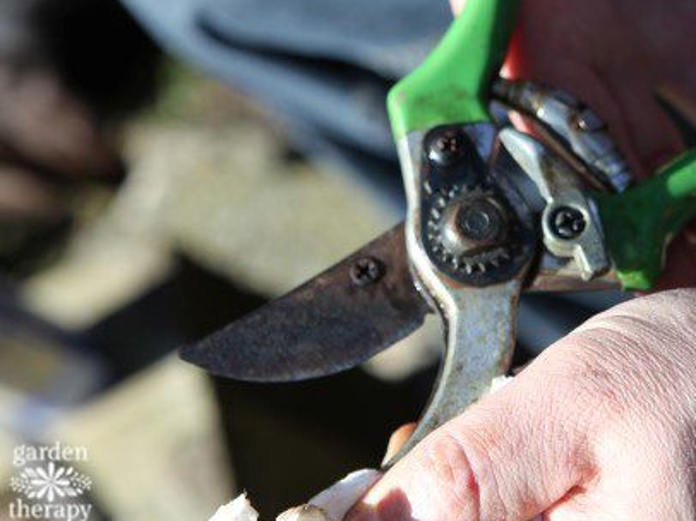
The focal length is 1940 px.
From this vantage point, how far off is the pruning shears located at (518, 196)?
Its depth is about 44.9 centimetres.
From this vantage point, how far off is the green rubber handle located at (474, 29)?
Its depth is about 45.9 centimetres.
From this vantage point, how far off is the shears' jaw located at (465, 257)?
Its depth is about 43.4 centimetres.
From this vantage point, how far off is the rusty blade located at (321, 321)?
Its depth is about 43.8 centimetres.
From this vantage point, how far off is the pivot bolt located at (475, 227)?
Its depth is about 43.7 centimetres.
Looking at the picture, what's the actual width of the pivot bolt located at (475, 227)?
Probably around 1.5 centimetres.
